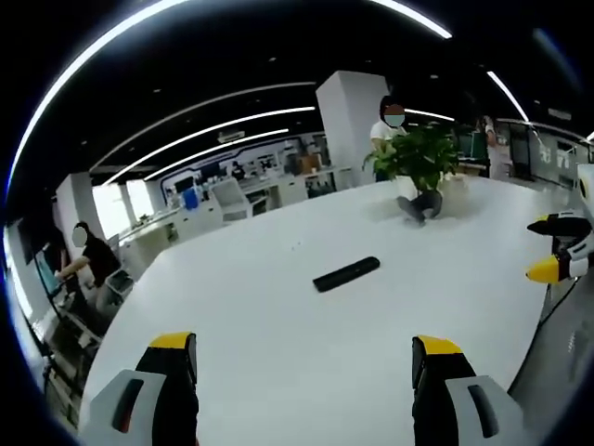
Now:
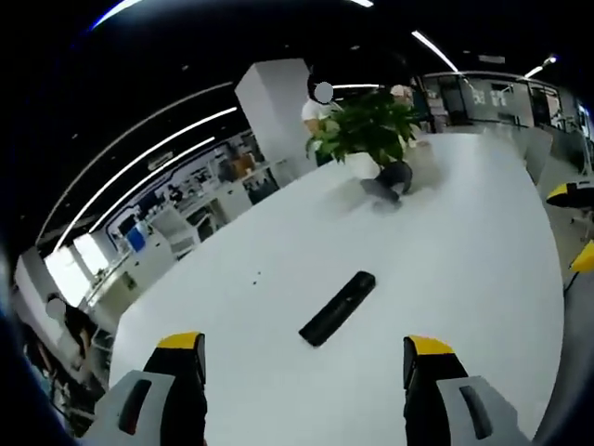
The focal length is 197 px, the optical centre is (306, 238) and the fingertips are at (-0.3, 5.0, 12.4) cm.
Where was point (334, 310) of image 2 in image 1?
[343, 272]
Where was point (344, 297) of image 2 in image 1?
[354, 268]
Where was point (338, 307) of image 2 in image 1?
[347, 272]
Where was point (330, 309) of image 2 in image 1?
[341, 272]
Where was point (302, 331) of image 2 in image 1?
[315, 280]
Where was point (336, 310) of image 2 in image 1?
[345, 273]
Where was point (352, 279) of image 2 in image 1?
[363, 259]
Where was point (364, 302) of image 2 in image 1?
[366, 275]
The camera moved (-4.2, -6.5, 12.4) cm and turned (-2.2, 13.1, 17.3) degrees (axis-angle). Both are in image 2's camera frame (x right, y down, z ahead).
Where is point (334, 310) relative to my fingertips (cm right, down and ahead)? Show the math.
Same point in image 1: (343, 272)
Lens distortion: small
Without the rotation = (343, 272) rotated by (2.2, -13.1, -17.3) degrees = (305, 258)
Disparity in y = 258 - 310 = -52 px
Pixels from centre = 258 - 238 = 20 px
Depth = (focal length × move down - pixels from centre × move ahead) / disparity = (197 × (-6.5) - 20 × 12.4) / (-52) = (-1280.5 - 248) / (-52) = -1528.5 / (-52) = 29.4 cm
Right of the camera ≈ 4.3 cm
Down from the camera ≈ 11.2 cm
From the fingertips = (right, down, depth) - fingertips = (4.3, 11.2, 29.4) - (-0.3, 5.0, 12.4) = (4.6, 6.2, 17.0) cm
Between the fingers? no
